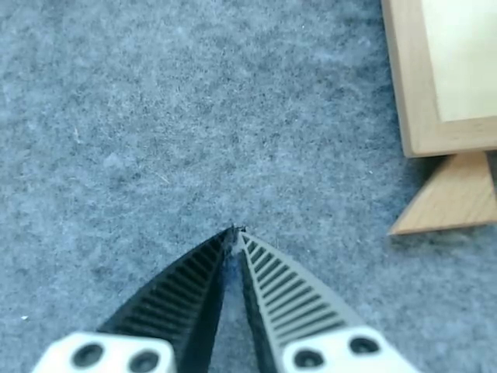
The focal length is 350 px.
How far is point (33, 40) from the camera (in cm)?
15.1
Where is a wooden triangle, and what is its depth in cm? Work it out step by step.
Pixel: (456, 198)
Edge pixels: (437, 170), (444, 228)
Size in the image = √((444 − 437)² + (228 − 170)²) = 58 px
Actual size ≈ 1.9 cm
Depth = focal length × actual size / size in the image = 350 × 1.9 / 58 = 11.5 cm
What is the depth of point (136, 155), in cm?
14.1
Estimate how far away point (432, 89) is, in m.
0.116
